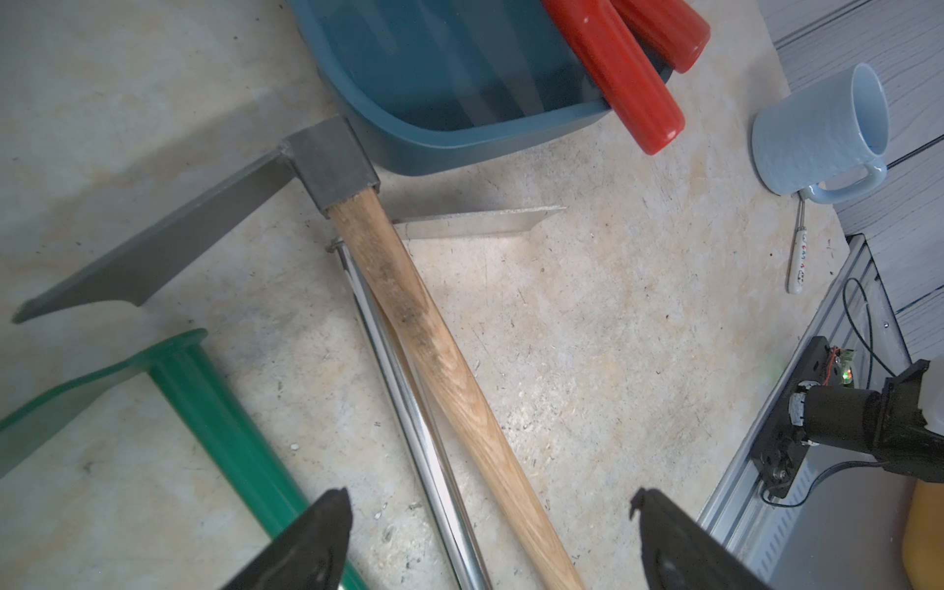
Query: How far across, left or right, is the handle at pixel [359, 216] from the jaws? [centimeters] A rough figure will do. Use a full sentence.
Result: Relative to the jaws, the side-to-side position of the handle at pixel [359, 216] is 6 cm to the left.
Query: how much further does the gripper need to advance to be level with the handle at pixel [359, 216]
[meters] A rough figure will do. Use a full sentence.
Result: The forward distance from the fingertips along the gripper's axis to the handle at pixel [359, 216] is 0.09 m.
